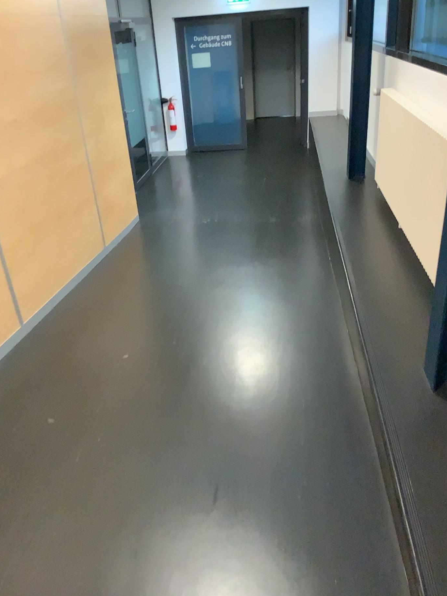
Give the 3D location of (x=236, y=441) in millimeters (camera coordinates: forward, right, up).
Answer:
(2248, 54, -618)

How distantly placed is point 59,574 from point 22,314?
196cm

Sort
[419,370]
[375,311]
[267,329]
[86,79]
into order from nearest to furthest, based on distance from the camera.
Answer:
[419,370] → [375,311] → [267,329] → [86,79]

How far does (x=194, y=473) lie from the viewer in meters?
2.08

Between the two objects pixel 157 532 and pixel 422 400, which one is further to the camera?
pixel 422 400

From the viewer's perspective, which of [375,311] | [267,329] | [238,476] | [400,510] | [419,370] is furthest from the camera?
[267,329]

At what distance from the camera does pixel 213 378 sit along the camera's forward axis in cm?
273

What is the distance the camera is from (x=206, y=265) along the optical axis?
170 inches

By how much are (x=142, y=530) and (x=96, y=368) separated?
48.2 inches

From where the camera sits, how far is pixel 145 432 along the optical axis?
236 cm

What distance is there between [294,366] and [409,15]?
118 inches

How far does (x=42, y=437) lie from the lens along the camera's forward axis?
237cm

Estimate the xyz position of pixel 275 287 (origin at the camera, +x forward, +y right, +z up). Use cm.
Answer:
(378, 38, 8)

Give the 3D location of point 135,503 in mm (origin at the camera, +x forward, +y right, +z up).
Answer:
(1956, -328, -765)

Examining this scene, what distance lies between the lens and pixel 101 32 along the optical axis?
14.3ft

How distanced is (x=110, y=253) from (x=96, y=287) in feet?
2.63

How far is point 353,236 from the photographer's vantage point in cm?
374

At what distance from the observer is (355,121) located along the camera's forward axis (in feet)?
15.2

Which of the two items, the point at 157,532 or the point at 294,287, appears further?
the point at 294,287

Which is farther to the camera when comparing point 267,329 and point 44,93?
point 44,93

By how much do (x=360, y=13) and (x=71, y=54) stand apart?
7.96ft

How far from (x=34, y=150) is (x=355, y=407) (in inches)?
102

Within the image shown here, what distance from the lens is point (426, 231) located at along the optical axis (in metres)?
2.84
